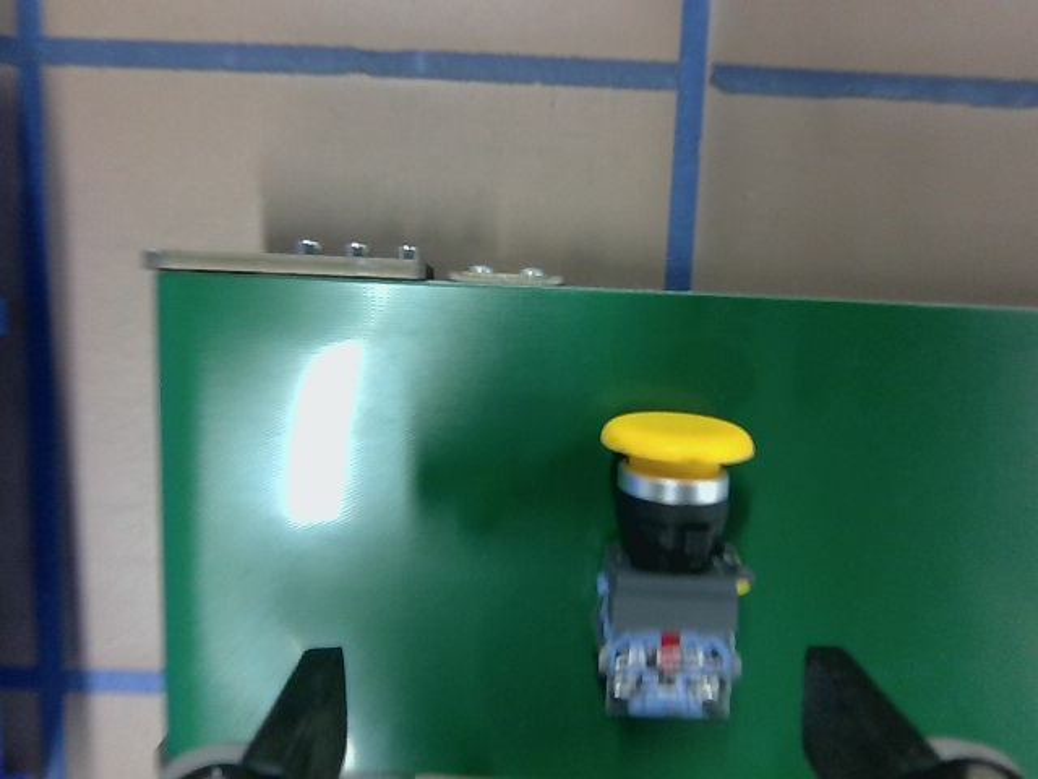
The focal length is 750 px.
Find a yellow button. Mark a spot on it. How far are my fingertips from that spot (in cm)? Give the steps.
Where the fingertips would meet: pixel (581, 662), depth: about 16.0 cm
Yellow button: pixel (669, 445), depth: about 20.9 cm
Forward = object depth - fingertip depth = 20.9 - 16.0 = 4.9 cm
Right of the fingertips: about 2.8 cm
Down from the fingertips: about -4.3 cm
Straight-line distance = sqrt(forward^2 + right^2 + down^2) = sqrt(4.9^2 + 2.8^2 + (-4.3)^2) = 7.1 cm
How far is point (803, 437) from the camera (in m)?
0.218
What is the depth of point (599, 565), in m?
0.222
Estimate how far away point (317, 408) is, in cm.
21.6
